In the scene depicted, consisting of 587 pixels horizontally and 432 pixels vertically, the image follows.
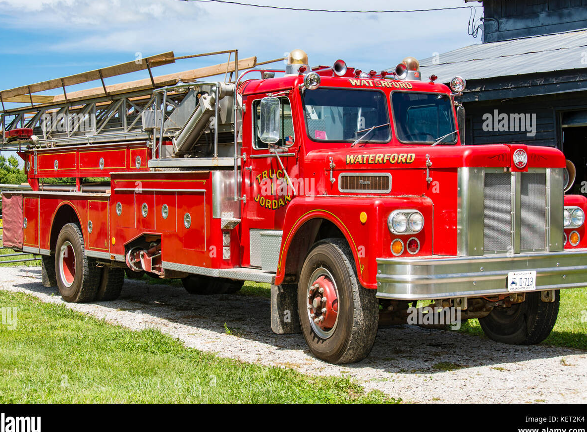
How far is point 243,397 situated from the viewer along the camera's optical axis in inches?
226

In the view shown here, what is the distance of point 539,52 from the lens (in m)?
17.0

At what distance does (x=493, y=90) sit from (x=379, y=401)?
10274 mm

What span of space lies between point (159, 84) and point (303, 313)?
4.43 m

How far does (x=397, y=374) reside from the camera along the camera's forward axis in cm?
695

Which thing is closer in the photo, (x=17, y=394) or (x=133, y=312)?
(x=17, y=394)

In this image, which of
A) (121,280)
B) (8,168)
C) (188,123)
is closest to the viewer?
(188,123)

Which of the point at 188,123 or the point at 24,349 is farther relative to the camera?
the point at 188,123

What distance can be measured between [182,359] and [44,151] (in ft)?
22.2

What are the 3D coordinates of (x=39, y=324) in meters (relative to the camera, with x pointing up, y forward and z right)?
(-1.35, 9.20, -3.17)

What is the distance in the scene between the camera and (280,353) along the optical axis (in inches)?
311

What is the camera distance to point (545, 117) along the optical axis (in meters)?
15.1

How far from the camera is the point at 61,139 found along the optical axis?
12.4 metres

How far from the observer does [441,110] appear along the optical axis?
8.52 meters

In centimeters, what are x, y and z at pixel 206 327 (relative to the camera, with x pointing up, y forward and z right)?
(-143, 951, -111)

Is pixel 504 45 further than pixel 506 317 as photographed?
Yes

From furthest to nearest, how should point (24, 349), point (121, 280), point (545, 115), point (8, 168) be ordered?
point (8, 168)
point (545, 115)
point (121, 280)
point (24, 349)

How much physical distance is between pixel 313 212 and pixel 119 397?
103 inches

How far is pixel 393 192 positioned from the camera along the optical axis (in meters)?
7.14

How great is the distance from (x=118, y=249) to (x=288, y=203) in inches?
143

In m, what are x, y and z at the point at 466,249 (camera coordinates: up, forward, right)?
(-0.30, 6.63, 1.55)

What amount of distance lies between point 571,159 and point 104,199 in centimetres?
1442

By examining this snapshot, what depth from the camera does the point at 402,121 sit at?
809cm
